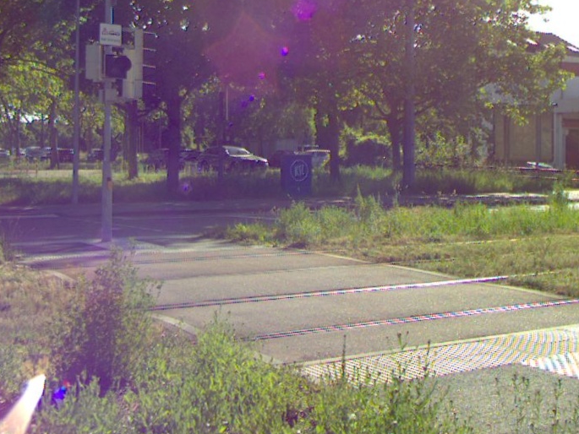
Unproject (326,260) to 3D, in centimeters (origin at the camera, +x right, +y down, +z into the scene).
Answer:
(46, 54, 1110)

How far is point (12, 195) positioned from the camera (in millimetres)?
25130

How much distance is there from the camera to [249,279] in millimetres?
9186

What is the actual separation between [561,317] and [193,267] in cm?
439

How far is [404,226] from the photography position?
14.7m

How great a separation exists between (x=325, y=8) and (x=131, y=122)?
1184 centimetres

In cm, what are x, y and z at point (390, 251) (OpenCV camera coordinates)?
(137, 44, 1179)

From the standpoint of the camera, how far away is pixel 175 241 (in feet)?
42.4

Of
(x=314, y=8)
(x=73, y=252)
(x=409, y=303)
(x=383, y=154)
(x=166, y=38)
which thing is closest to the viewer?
(x=409, y=303)

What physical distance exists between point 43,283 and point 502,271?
17.1 feet

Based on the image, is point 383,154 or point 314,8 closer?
point 314,8

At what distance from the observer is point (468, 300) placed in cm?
830

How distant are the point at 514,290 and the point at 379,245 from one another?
3588 mm

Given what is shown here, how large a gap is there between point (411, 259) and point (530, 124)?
34.3 meters

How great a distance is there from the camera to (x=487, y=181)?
36582 millimetres

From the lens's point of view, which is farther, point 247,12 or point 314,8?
point 314,8

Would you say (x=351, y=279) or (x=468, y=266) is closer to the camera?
(x=351, y=279)

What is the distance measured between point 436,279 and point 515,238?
4599 mm

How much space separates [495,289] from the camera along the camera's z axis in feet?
29.4

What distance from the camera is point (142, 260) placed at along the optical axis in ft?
34.6

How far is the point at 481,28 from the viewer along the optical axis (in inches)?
1705

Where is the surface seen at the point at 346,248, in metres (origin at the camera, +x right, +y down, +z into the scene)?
(0.79, 0.42, 12.13)

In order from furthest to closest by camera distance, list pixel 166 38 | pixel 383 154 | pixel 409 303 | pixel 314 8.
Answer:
pixel 383 154
pixel 314 8
pixel 166 38
pixel 409 303
